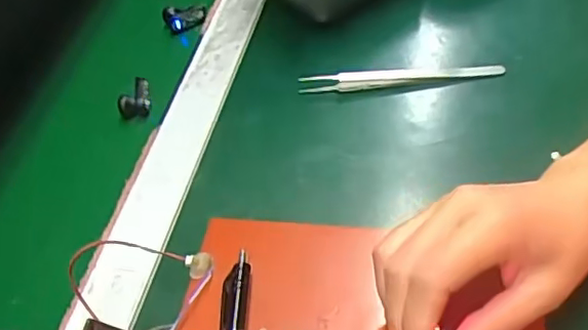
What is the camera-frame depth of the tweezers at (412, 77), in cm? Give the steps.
Opposite edges: (300, 82), (506, 68)
Actual size across the view ≈ 15.5 cm
Apparent size = √((506 - 300)² + (82 - 68)²) = 206 px
Focal length ≈ 600 px
Distance = focal length · actual size / apparent size = 600 · 15.5 / 206 = 45.1 cm
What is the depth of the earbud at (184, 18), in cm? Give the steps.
Opposite edges: (162, 16), (207, 15)
Actual size across the view ≈ 3.9 cm
Apparent size = √((207 - 162)² + (16 - 15)²) = 45 px
Distance = focal length · actual size / apparent size = 600 · 3.9 / 45 = 52.0 cm
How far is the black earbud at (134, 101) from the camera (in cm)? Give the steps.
Opposite edges: (136, 77), (136, 118)
Actual size across the view ≈ 3.2 cm
Apparent size = 118 - 77 = 41 px
Distance = focal length · actual size / apparent size = 600 · 3.2 / 41 = 46.8 cm
